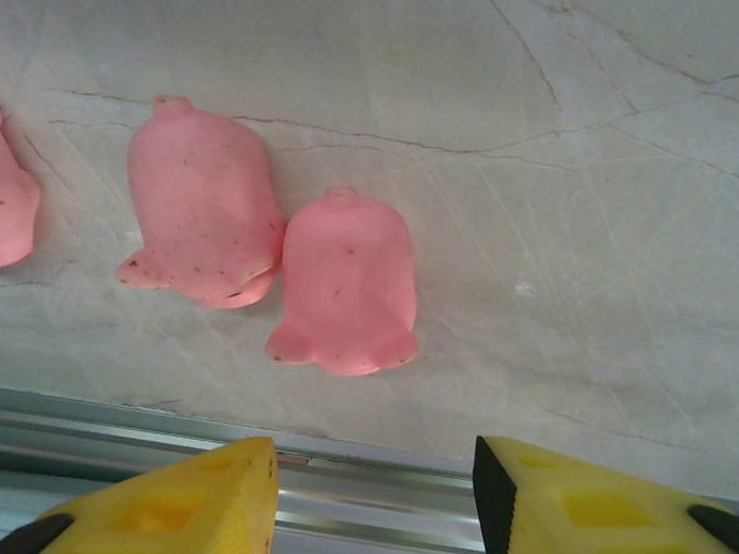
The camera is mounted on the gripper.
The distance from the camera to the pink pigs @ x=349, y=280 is 102 millimetres.
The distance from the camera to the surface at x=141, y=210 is 99 millimetres.
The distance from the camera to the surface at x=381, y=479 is 152 millimetres.
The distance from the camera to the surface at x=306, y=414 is 145 millimetres.
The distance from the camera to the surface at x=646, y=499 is 65 millimetres.
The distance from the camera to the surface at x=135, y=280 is 99 millimetres.
